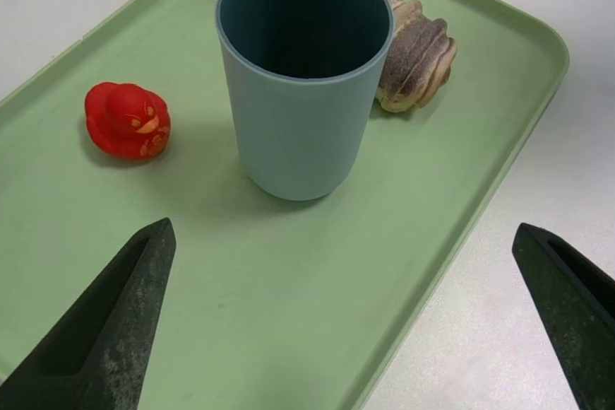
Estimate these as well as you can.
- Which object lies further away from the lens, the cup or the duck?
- The duck
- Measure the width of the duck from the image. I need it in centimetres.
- ~4.7 cm
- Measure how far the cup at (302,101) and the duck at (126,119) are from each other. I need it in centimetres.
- ~11.5 cm
